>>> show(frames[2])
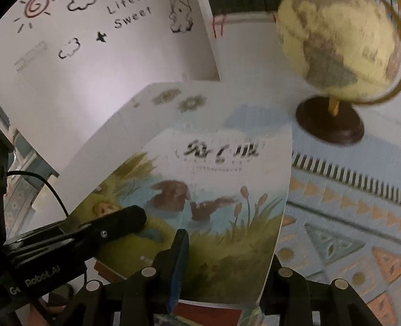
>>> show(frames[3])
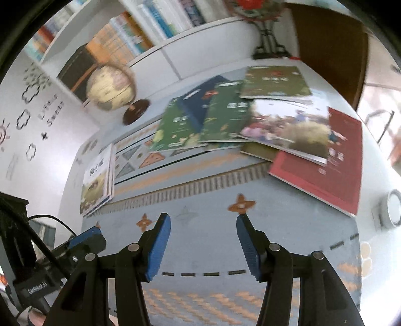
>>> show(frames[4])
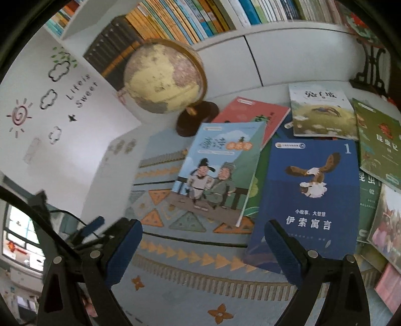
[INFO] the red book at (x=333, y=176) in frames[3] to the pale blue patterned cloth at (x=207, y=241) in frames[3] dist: 9 in
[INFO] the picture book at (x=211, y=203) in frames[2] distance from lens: 6 in
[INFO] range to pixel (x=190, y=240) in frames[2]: 5 in
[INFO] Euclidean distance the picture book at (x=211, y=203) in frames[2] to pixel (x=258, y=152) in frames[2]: 3 in
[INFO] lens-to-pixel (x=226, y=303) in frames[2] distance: 3 in
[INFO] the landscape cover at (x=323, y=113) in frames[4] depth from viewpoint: 9 in
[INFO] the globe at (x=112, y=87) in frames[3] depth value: 14 in
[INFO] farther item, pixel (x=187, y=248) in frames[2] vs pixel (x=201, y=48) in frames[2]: pixel (x=201, y=48) in frames[2]
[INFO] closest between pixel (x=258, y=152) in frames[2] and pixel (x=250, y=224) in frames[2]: pixel (x=250, y=224) in frames[2]
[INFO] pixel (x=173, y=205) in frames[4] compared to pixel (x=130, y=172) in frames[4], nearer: pixel (x=173, y=205) in frames[4]
